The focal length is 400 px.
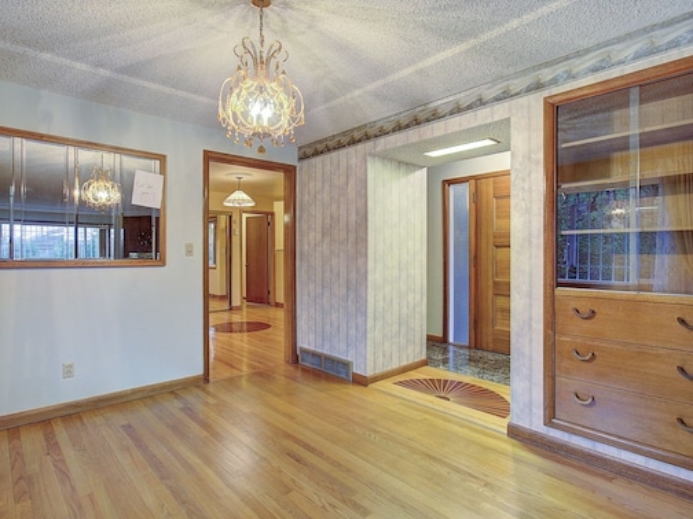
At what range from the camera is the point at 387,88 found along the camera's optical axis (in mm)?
2832

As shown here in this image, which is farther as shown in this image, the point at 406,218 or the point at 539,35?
the point at 406,218

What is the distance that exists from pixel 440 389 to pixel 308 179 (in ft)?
7.99

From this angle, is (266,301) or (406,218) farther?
(266,301)

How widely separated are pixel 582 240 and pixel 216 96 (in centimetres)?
270

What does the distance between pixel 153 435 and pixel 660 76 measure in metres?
3.58

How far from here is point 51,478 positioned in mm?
2055

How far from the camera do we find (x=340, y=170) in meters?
3.81

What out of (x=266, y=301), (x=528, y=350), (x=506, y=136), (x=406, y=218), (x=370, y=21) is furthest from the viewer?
(x=266, y=301)

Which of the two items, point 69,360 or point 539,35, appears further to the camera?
point 69,360

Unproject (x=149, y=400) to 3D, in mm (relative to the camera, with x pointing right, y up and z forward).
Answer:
(-1601, -1139, 3175)

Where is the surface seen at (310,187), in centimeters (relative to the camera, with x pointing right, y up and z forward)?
(-39, 77, 417)

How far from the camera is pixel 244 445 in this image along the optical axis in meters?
2.44

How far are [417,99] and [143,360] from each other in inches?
120

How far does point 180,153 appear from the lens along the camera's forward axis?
3447 millimetres

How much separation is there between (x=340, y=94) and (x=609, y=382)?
8.33ft

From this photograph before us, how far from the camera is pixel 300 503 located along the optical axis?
6.18 ft

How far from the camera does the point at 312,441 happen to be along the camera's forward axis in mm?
2506

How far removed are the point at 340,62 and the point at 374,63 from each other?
22 cm

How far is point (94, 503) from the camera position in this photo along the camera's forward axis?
1860 mm

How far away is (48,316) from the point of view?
2.80 meters

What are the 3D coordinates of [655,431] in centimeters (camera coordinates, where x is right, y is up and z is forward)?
(158, -88, 209)

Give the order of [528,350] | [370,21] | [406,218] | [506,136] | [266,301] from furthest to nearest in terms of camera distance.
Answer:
[266,301], [406,218], [506,136], [528,350], [370,21]
